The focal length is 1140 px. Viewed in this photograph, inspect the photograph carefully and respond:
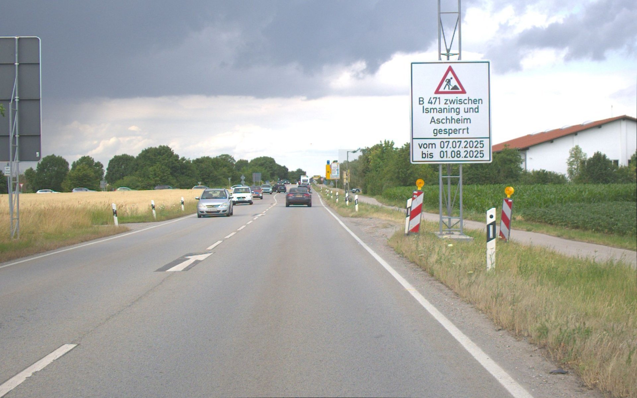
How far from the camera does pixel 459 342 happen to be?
35.0 ft

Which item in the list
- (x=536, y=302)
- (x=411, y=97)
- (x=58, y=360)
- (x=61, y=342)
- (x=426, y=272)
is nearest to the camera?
(x=58, y=360)

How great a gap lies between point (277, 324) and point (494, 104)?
16.8 m

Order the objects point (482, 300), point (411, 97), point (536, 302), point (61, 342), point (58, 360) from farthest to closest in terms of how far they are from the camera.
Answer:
1. point (411, 97)
2. point (482, 300)
3. point (536, 302)
4. point (61, 342)
5. point (58, 360)

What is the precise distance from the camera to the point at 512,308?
12107 millimetres

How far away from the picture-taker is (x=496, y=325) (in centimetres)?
1206

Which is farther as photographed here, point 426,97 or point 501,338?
point 426,97

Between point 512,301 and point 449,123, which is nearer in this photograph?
point 512,301

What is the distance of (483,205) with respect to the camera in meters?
60.7

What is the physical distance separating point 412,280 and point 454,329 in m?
5.80

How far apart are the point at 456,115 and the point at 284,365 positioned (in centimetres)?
1909

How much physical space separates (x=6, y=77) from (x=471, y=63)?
13.2 meters

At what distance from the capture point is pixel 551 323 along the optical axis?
10602mm

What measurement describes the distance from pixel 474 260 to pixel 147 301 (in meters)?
5.89

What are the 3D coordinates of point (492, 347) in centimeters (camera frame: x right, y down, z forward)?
(161, 138, 1036)

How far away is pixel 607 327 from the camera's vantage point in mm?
9868

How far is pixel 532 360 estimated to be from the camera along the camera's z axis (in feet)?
31.7

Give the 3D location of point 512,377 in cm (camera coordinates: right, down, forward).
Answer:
(152, 140, 878)

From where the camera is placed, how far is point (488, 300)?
13.6m

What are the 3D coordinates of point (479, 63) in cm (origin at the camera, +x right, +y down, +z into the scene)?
(399, -319, 2775)

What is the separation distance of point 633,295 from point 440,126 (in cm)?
1521

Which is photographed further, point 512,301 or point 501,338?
point 512,301

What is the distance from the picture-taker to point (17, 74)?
3202cm
